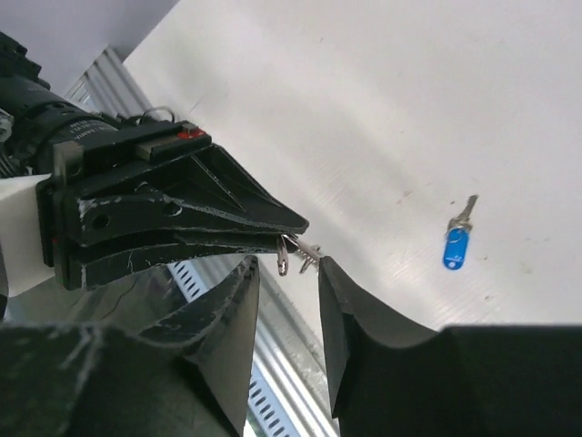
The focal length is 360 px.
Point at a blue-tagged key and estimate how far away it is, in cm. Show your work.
Pixel: (459, 228)
Edges: (447, 229), (469, 233)
Apparent size = √((469 - 447)² + (233 - 229)²) = 22 px
True size ≈ 2.4 cm
Depth = focal length × true size / apparent size = 360 × 2.4 / 22 = 39.3 cm
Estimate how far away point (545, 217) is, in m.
0.378
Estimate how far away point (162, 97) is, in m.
0.616
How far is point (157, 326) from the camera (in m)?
0.075
